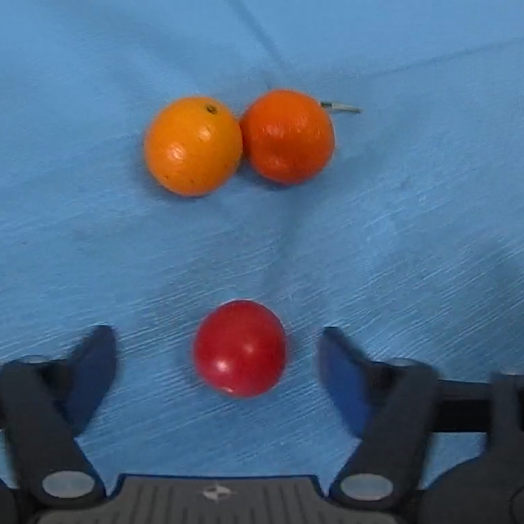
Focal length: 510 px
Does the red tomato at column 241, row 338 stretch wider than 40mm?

nope

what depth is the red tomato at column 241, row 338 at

approx. 151mm

